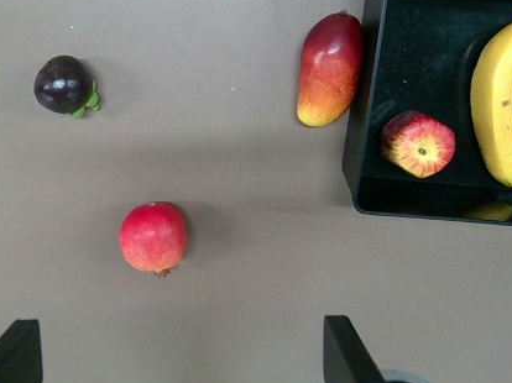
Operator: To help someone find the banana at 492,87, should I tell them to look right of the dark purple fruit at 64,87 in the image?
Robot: yes
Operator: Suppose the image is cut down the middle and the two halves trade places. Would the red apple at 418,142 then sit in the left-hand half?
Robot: yes
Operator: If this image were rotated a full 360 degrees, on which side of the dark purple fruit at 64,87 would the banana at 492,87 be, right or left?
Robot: right
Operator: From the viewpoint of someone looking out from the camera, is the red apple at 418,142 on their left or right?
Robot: right
